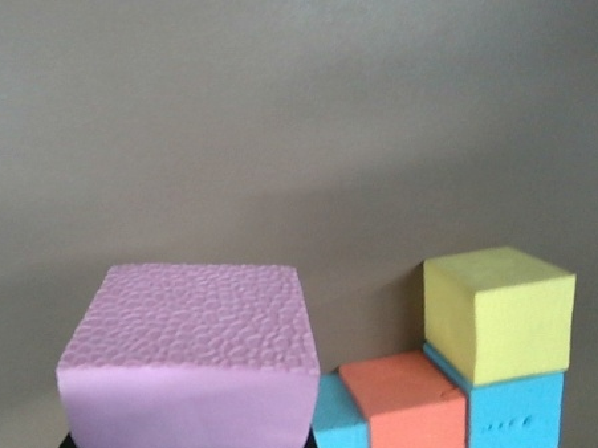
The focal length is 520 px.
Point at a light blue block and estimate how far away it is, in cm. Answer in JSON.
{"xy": [513, 415], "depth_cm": 31.3}
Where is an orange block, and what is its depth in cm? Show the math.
Pixel: (414, 408)
Edge pixels: (370, 428), (466, 407)
Span in the image = √((466 - 370)² + (428 - 407)²) = 98 px
Real span ≈ 6.0 cm
Distance from the camera = focal length × real span / span in the image = 520 × 6.0 / 98 = 31.8 cm
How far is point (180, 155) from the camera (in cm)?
30.6
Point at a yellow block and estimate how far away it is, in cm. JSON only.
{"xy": [499, 304], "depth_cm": 29.1}
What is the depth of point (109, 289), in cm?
14.4
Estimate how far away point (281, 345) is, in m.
0.121
